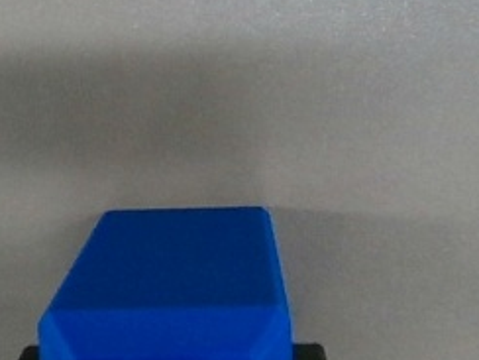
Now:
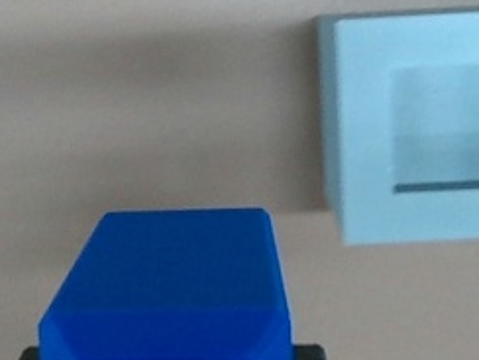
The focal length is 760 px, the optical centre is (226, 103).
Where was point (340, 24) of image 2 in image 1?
out of view
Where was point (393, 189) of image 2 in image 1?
out of view
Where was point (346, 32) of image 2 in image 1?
out of view
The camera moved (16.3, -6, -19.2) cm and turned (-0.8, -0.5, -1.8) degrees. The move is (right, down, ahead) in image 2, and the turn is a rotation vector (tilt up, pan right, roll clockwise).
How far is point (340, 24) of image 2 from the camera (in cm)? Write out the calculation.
Match in image 1: out of view, so can't triangulate
Depth by eye ≈ 29.3 cm
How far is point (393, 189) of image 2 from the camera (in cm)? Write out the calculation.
Match in image 1: out of view, so can't triangulate
Depth by eye ≈ 30.5 cm
